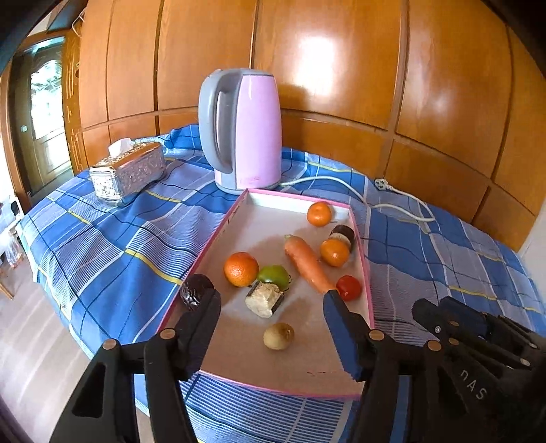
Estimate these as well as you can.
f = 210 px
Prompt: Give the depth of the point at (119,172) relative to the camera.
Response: 12.9in

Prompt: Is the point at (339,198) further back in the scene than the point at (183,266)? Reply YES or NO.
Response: YES

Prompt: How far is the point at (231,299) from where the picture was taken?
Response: 8.5in

